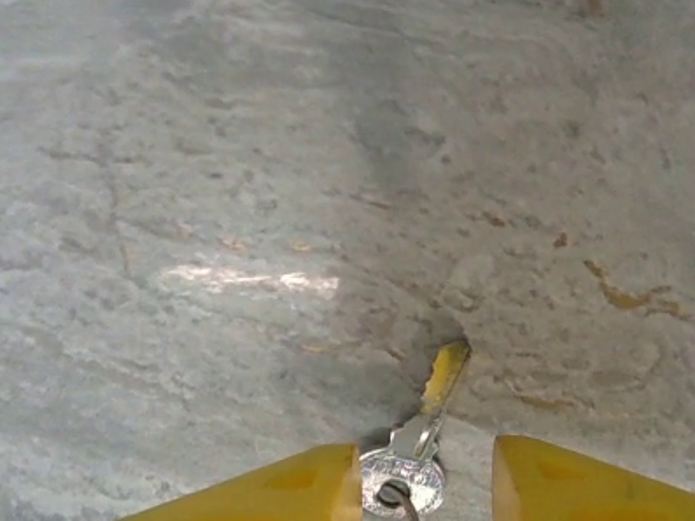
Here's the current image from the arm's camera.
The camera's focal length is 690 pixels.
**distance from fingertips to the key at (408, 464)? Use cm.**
1.7 cm

